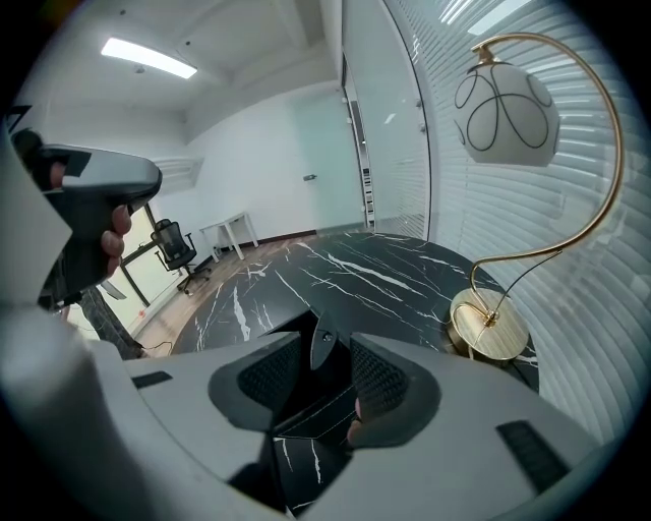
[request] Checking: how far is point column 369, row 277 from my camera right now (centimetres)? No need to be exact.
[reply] 38 centimetres.
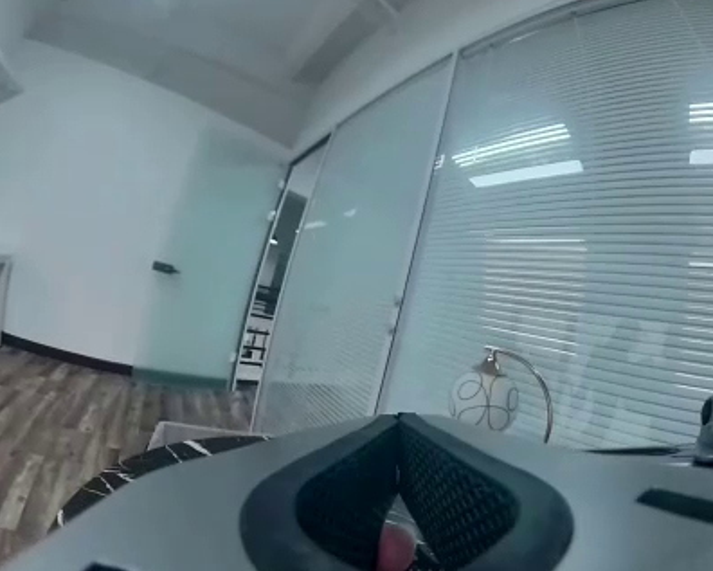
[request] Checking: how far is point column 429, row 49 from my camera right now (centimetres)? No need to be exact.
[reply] 112 centimetres.
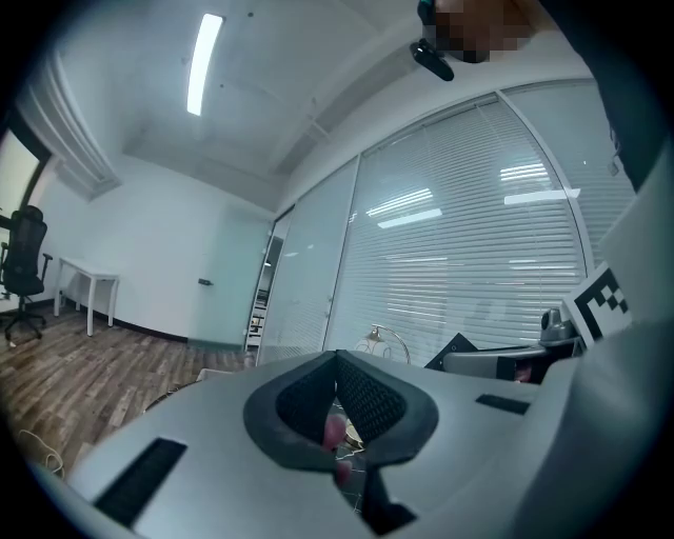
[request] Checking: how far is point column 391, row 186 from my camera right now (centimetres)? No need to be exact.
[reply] 85 centimetres.
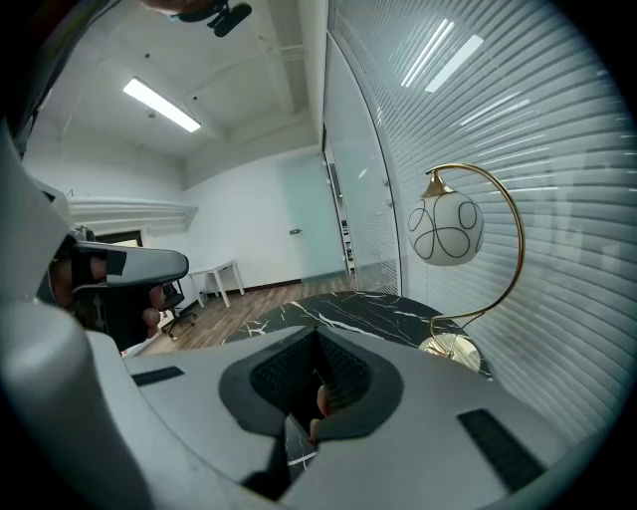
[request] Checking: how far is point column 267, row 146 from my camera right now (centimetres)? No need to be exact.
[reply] 241 centimetres.
